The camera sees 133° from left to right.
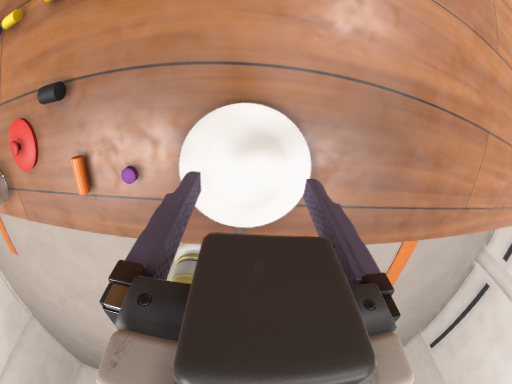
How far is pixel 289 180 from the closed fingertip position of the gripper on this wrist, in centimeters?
5.9

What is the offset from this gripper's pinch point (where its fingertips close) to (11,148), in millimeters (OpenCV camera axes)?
(-325, -53, -11)

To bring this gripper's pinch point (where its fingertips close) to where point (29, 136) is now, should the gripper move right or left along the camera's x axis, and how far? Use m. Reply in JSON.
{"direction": "left", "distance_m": 0.289}

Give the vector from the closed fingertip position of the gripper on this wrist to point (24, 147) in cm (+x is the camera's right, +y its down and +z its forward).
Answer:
(-30.7, -5.4, 0.3)

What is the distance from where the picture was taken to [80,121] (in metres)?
0.180

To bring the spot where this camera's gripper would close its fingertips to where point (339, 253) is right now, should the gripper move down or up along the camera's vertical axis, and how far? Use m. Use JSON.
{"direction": "down", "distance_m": 0.035}

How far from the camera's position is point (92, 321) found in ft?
5.648

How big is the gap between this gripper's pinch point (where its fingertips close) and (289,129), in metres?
0.065

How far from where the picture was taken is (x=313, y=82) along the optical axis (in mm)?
182

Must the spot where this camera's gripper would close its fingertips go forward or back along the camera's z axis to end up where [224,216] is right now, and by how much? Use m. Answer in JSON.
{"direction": "forward", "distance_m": 0.061}

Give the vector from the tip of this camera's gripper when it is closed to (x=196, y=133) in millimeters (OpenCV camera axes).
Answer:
(-52, -48, 22)

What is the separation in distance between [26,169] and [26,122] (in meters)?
0.068

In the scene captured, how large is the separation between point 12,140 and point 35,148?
2.30 inches

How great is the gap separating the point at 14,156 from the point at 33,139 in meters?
0.063

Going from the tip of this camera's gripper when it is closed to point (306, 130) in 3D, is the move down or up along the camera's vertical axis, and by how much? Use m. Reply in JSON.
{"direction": "up", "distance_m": 0.053}

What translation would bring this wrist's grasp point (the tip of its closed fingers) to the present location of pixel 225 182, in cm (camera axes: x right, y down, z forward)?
(-2.8, -0.4, 4.8)

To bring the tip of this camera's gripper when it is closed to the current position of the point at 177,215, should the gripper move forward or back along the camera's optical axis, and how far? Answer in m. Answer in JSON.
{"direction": "back", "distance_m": 0.059}

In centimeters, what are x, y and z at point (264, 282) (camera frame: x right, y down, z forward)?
(0.2, 1.6, 3.8)

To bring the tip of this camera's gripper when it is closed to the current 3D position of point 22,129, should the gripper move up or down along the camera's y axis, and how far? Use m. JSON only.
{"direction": "up", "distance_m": 0.076}

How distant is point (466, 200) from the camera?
0.835ft
